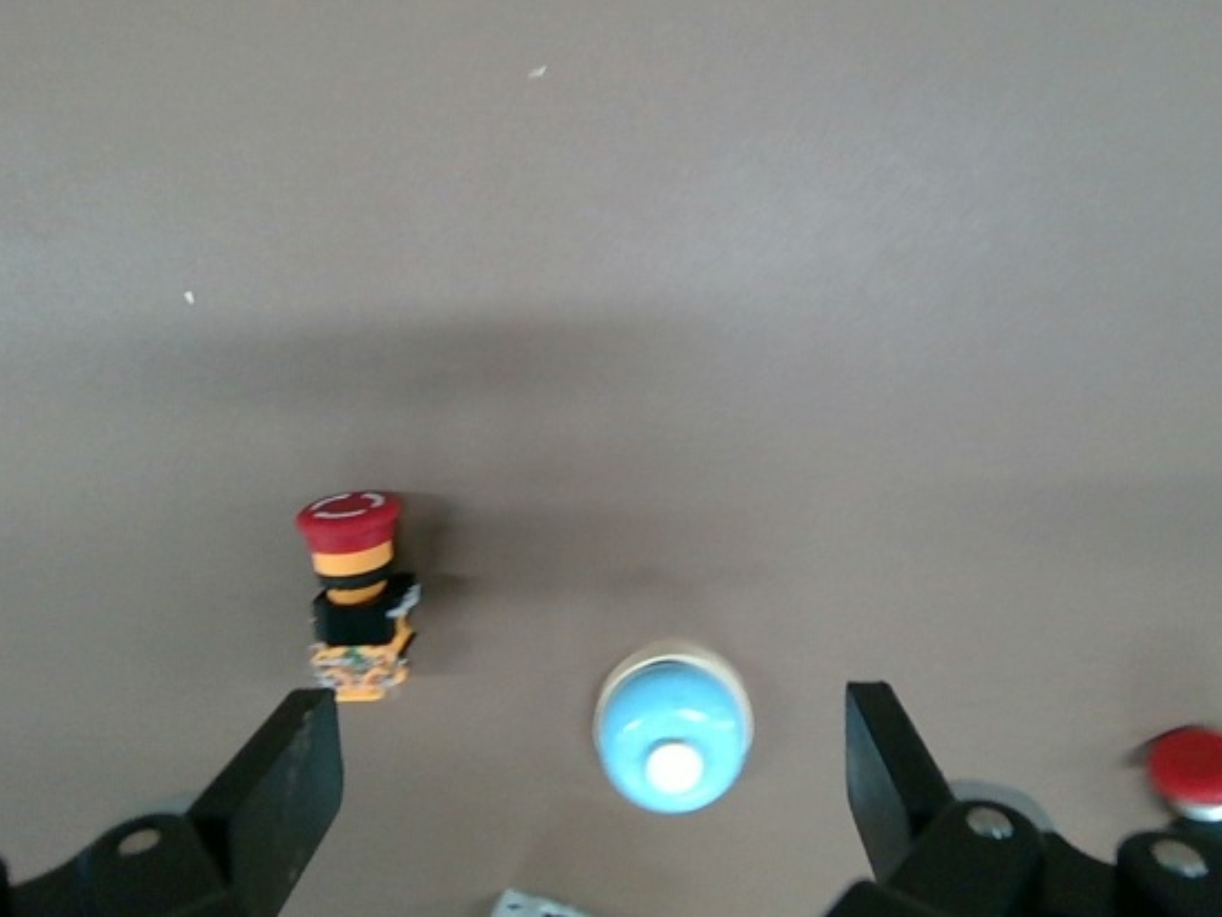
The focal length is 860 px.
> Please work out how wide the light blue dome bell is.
6.2 cm
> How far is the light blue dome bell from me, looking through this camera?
33.4 cm
